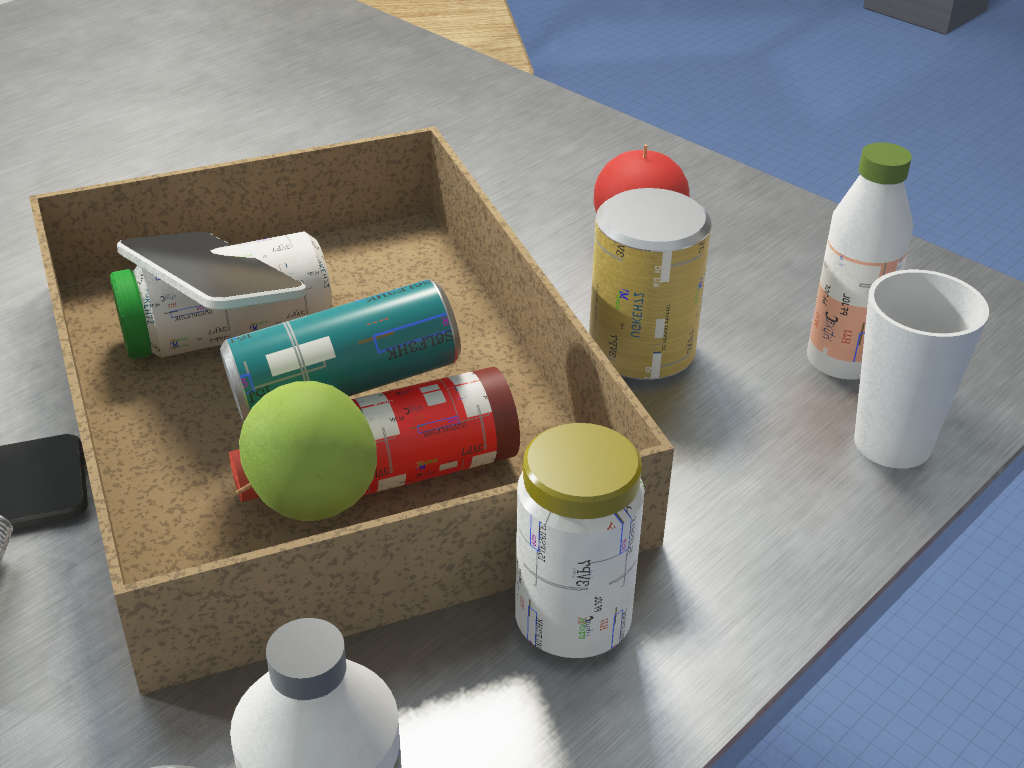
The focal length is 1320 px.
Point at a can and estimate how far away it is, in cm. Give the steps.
Position in the image: (649, 281)
Opposite edges: (636, 379), (657, 189)
Span in pixels = sqrt((657 - 636)^2 + (379 - 189)^2) = 191 px
Real span ≈ 12.6 cm
Depth = focal length * real span / span in pixels = 1320 * 12.6 / 191 = 87.1 cm
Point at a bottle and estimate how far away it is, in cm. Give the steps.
Position in the image: (860, 257)
Opposite edges: (837, 377), (890, 143)
Span in pixels = sqrt((890 - 837)^2 + (377 - 143)^2) = 240 px
Real span ≈ 16.2 cm
Depth = focal length * real span / span in pixels = 1320 * 16.2 / 240 = 89.1 cm
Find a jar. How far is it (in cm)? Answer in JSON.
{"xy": [578, 539], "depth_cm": 63.7}
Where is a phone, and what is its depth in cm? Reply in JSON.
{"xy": [210, 271], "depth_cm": 84.2}
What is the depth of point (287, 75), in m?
1.246
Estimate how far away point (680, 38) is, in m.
3.049
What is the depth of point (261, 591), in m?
0.666
